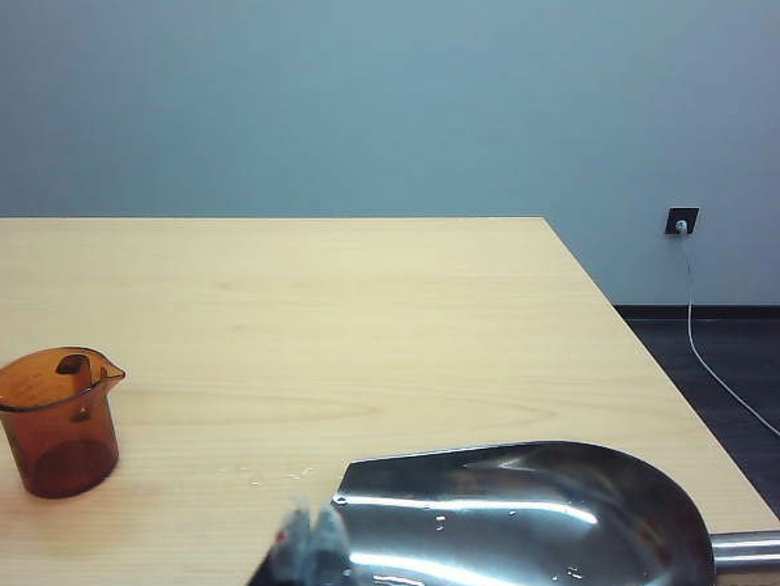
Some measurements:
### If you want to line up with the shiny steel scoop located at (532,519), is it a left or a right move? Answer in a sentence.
Horizontally, the shiny steel scoop located at (532,519) is offset from the gripper to the right.

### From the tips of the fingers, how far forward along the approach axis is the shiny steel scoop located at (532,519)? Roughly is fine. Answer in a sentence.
Along the gripper's pointing direction, the shiny steel scoop located at (532,519) lies ahead of the fingertips by 12 centimeters.

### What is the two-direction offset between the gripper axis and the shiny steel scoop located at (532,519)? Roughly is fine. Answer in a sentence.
In the gripper's own frame, pointing the fingers straight at the shiny steel scoop located at (532,519) calls for a shift of 8 centimeters to the right and 15 centimeters down.

